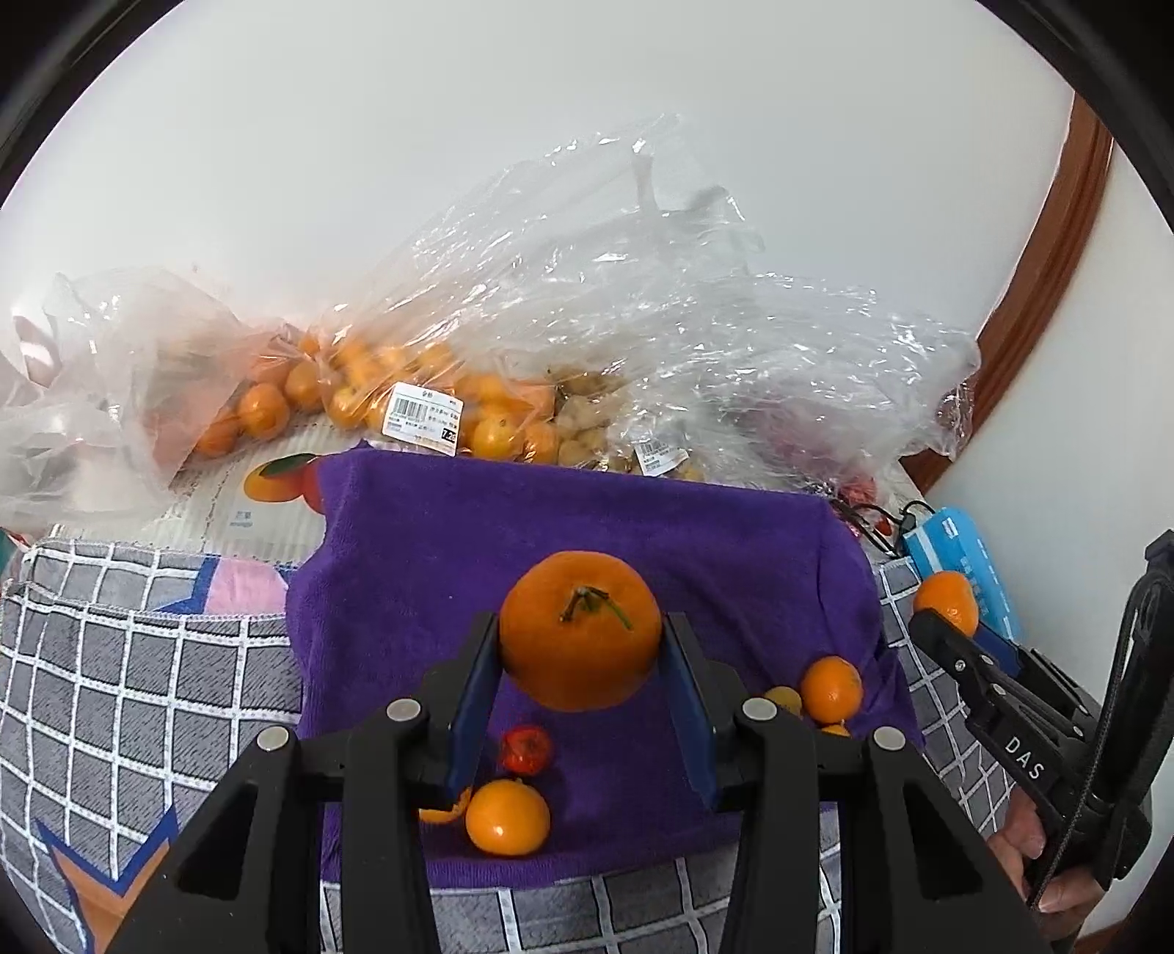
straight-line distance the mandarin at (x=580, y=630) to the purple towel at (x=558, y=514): 170 mm
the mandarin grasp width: 40 mm
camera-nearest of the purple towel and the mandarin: The mandarin
